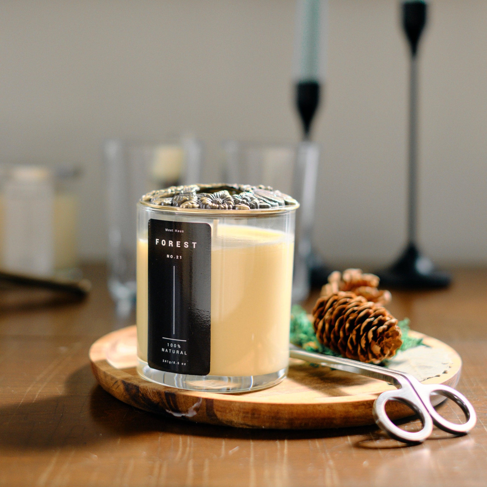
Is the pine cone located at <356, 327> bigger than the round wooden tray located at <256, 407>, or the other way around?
the round wooden tray
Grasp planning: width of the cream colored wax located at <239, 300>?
~0.076 m
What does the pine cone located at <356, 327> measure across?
~0.033 m
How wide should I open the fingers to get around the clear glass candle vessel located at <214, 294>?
~0.078 m
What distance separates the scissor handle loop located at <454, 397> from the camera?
~0.470 m
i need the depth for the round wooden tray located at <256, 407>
~0.462 m
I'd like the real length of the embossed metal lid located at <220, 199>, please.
~0.081 m
